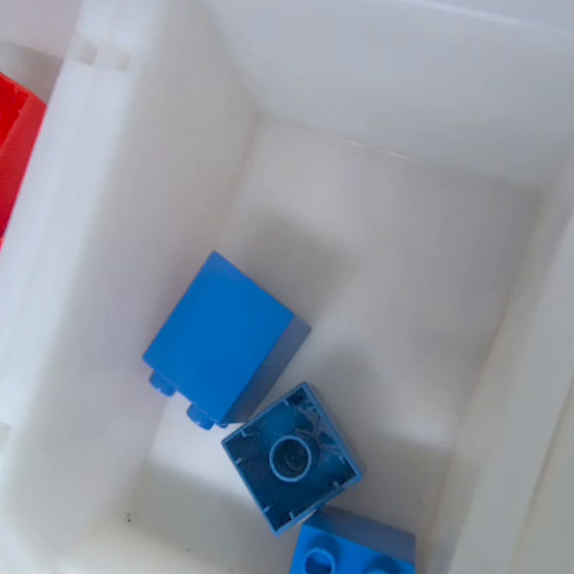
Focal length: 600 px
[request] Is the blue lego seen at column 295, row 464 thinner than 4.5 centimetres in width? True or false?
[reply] true
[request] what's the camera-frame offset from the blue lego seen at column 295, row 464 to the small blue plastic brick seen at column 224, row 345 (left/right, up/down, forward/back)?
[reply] 2.1 centimetres left, 3.4 centimetres up, 0.9 centimetres back
